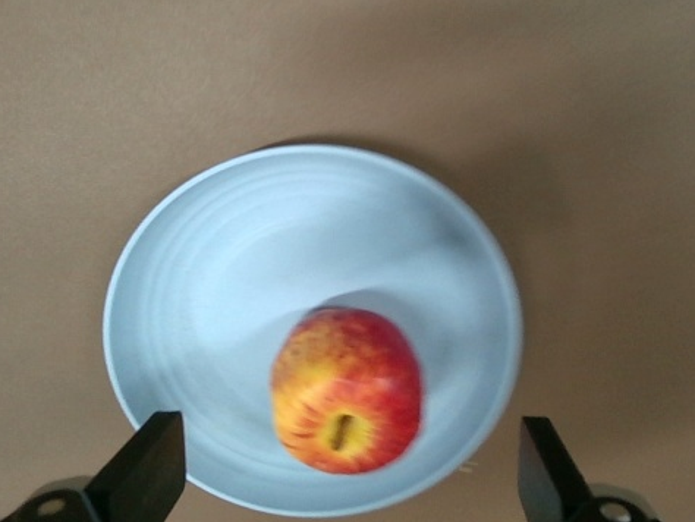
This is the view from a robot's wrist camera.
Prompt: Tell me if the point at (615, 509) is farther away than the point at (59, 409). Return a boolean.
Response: false

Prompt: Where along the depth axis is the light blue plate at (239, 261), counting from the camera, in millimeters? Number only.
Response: 284

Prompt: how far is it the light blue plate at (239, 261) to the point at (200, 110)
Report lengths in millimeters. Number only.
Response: 74

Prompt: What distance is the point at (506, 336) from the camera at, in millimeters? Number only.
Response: 277

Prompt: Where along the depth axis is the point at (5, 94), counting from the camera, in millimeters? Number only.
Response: 266

